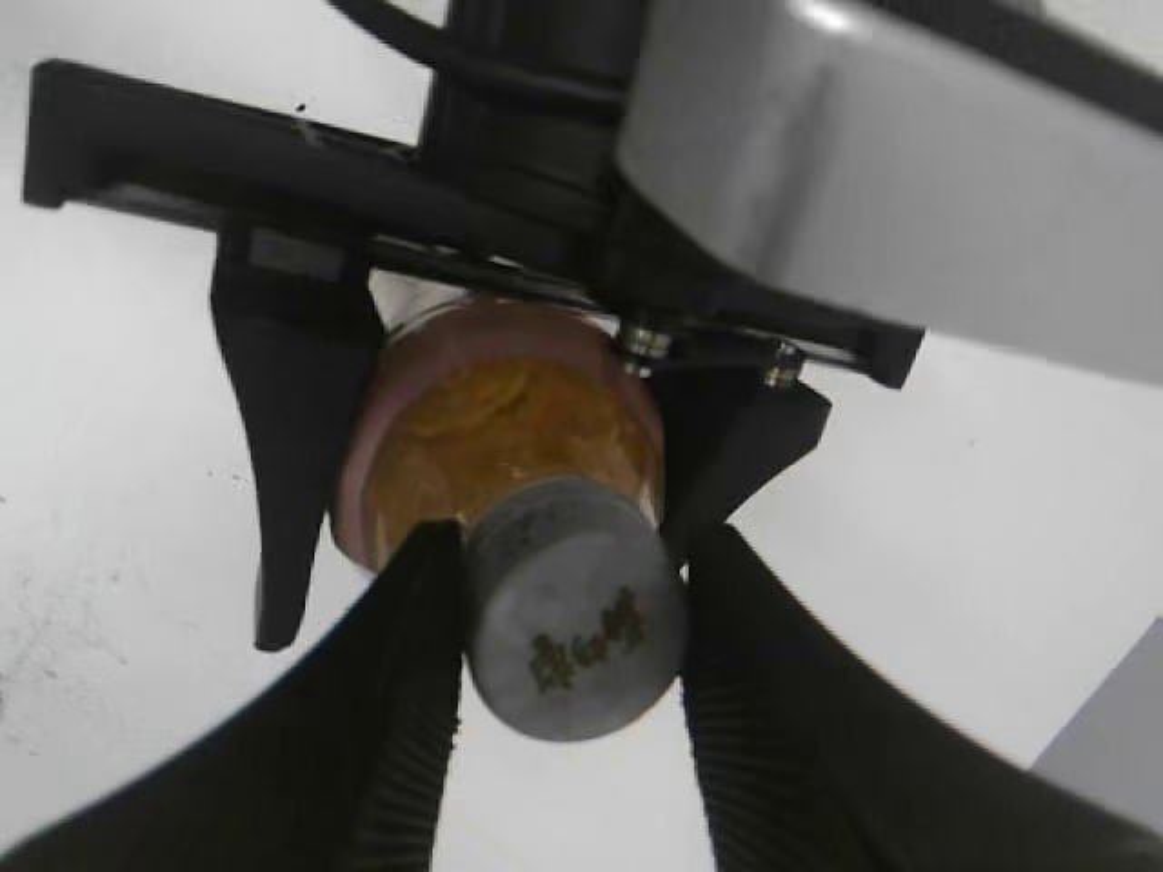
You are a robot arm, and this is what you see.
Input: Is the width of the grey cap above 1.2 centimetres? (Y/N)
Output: Y.
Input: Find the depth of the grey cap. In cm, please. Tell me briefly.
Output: It's 10 centimetres away.
